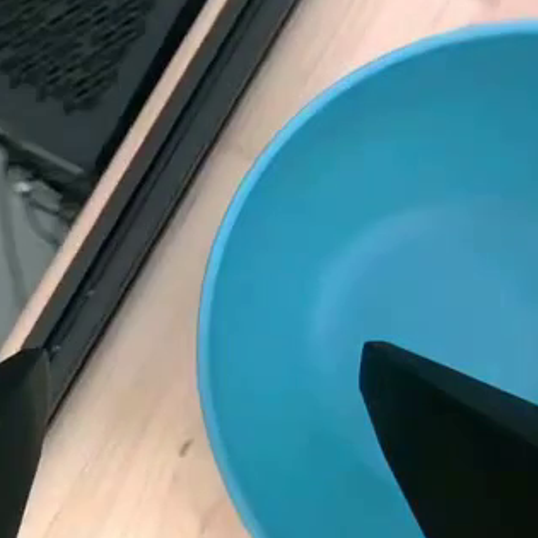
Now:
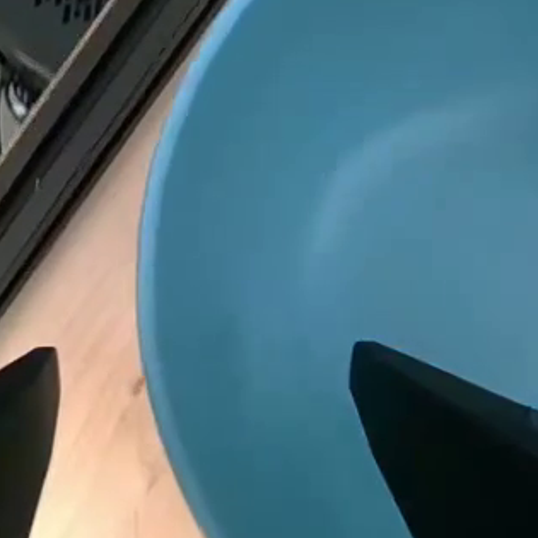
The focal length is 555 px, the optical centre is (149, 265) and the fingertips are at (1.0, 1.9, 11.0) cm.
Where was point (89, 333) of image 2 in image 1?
[141, 410]
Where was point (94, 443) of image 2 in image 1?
[154, 499]
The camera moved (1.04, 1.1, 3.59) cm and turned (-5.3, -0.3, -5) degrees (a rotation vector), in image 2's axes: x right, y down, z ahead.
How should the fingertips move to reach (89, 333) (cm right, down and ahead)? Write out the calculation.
Match in image 1: (141, 410)
Lens distortion: small
Corrected for the turn = (141, 410) rotated by (5.3, 0.3, 5) degrees = (134, 355)
Shift in x = 134 - 89 = 45 px
Pixels from centre = 134 - 149 = -15 px
Depth = (focal length · move right - pixels from centre · move ahead) / shift = (555 · 1.04 - (-15) · 3.59) / 45 = (577.2 - (-53.85)) / 45 = 631.05 / 45 = 14.0 cm
Right of the camera = (x - centre x) · depth / focal length = (89 - 149) · 14.0 / 555 = -1.5 cm
Down from the camera = (y - centre y) · depth / focal length = (333 - 265) · 14.0 / 555 = 1.7 cm
From the fingertips = (right, down, depth) - fingertips = (-1.5, 1.7, 14.0) - (1.0, 1.9, 11.0) = (-2.5, -0.2, 3.0) cm
Between the fingers? no
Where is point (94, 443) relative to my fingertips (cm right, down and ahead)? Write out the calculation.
Match in image 1: (154, 499)
Lens distortion: small
Corrected for the turn = (154, 499) rotated by (5.3, 0.3, 5) degrees = (139, 440)
Shift in x = 139 - 94 = 45 px
Pixels from centre = 139 - 149 = -10 px
Depth = (focal length · move right - pixels from centre · move ahead) / shift = (555 · 1.04 - (-10) · 3.59) / 45 = (577.2 - (-35.9)) / 45 = 613.1 / 45 = 13.6 cm
Right of the camera = (x - centre x) · depth / focal length = (94 - 149) · 13.6 / 555 = -1.3 cm
Down from the camera = (y - centre y) · depth / focal length = (443 - 265) · 13.6 / 555 = 4.4 cm
From the fingertips = (right, down, depth) - fingertips = (-1.3, 4.4, 13.6) - (1.0, 1.9, 11.0) = (-2.3, 2.5, 2.6) cm
Between the fingers? no
